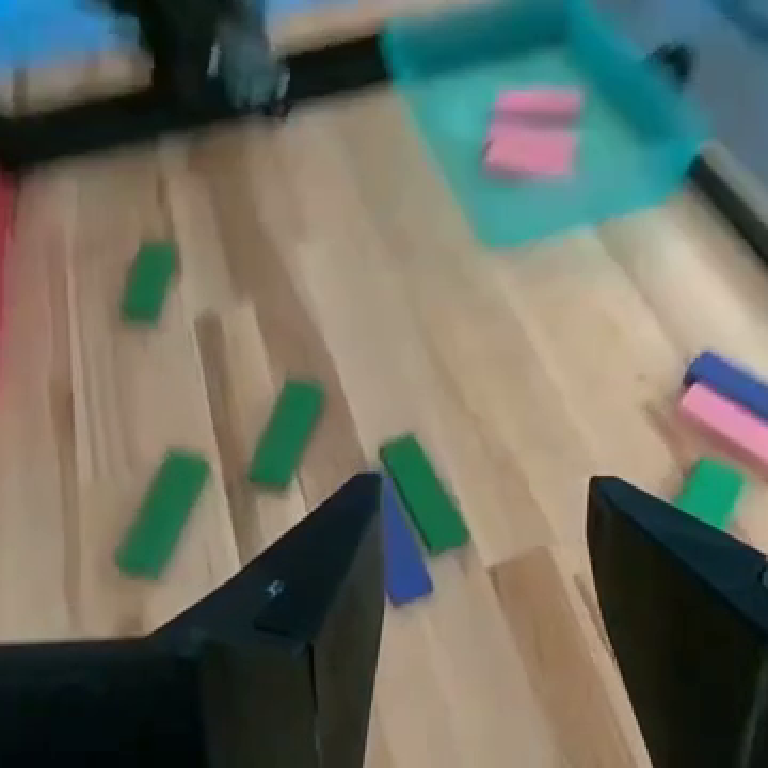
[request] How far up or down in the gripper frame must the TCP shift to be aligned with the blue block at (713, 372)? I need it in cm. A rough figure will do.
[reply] down 9
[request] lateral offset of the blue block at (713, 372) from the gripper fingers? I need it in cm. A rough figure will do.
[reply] right 16
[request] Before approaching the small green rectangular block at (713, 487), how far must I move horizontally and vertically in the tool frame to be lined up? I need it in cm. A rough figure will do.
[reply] right 15 / down 14
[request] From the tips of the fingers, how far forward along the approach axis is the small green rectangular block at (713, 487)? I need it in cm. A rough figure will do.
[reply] 26
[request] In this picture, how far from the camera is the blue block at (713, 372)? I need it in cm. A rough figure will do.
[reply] 44
